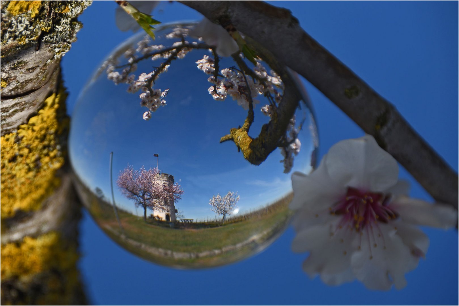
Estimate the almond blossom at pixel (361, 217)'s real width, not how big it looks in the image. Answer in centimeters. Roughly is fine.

That'd be about 4 cm.

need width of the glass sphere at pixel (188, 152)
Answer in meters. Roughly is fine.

0.07 m or so.

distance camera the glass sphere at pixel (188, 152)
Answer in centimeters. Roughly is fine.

12 cm, roughly.

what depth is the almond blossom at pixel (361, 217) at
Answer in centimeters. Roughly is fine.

About 12 cm from the camera.

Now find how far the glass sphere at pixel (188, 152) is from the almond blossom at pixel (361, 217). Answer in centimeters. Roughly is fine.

About 5 cm apart.

